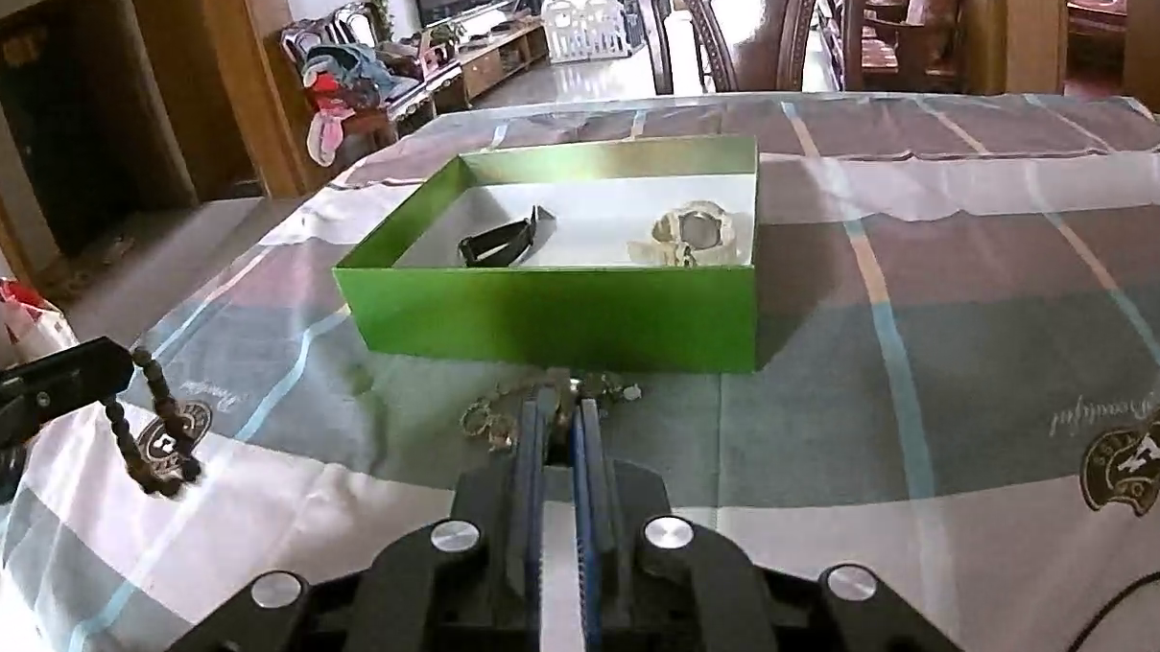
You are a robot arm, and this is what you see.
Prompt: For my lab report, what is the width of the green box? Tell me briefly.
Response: Roughly 29.5 centimeters.

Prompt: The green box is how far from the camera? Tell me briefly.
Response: Approximately 33.3 centimeters.

